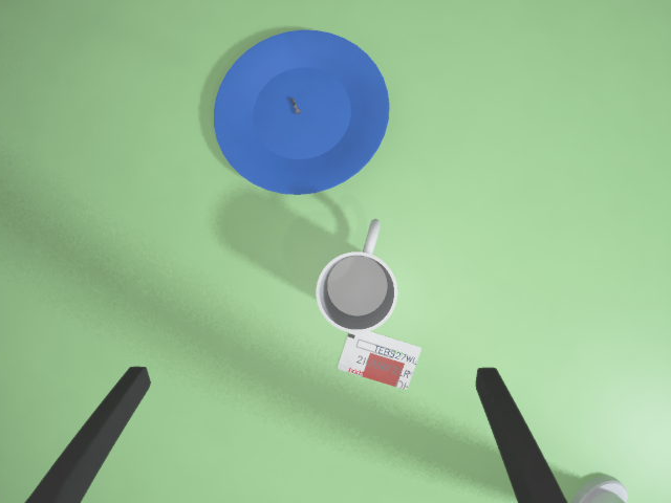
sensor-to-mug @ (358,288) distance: 492 millimetres.
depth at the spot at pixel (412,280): 493 millimetres.
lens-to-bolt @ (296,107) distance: 494 millimetres.
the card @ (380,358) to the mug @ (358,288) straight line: 86 millimetres.
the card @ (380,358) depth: 492 millimetres.
